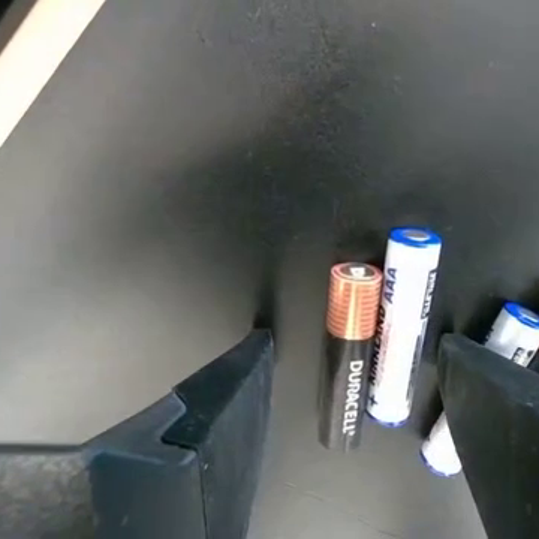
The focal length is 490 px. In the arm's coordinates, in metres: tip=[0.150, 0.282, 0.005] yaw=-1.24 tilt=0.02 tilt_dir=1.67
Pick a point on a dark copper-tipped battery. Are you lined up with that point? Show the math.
Dark copper-tipped battery: pixel (355, 277)
Spot straight below the gripper: (359, 359)
Error right in the picture ≈ -0.001 m
Error up in the picture ≈ 0.022 m
Picture right, in the arm's axes = (cos(yaw), sin(yaw)) = (cos(-1.24), sin(-1.24)) = (0.325, -0.946)
Picture up, in the arm's axes = (-sin(yaw), cos(yaw)) = (0.946, 0.325)
Move = error right × picture right + error up × picture up = -0.001 × (0.325, -0.946) + 0.022 × (0.946, 0.325) = (0.020, 0.008) m
Target = tip + move = (0.150, 0.282) + (0.020, 0.008) = (0.170, 0.290) m
Distance to move = √(0.020² + 0.008²) = 0.022 m
Lined up (within 0.02 m)? 0.022 ≥ 0.02, so no
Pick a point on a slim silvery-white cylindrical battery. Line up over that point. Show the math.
Slim silvery-white cylindrical battery: pixel (521, 328)
Spot straight below the gripper: (359, 359)
Error right in the picture ≈ 0.033 m
Error up in the picture ≈ 0.012 m
Picture right, in the arm's axes = (cos(yaw), sin(yaw)) = (cos(-1.24), sin(-1.24)) = (0.325, -0.946)
Picture up, in the arm's axes = (-sin(yaw), cos(yaw)) = (0.946, 0.325)
Move = error right × picture right + error up × picture up = 0.033 × (0.325, -0.946) + 0.012 × (0.946, 0.325) = (0.022, -0.027) m
Target = tip + move = (0.150, 0.282) + (0.022, -0.027) = (0.172, 0.255) m
Distance to move = √(0.022² + (-0.027)²) = 0.035 m
Lined up before the move (within 0.02 m)? 0.035 ≥ 0.02, so no
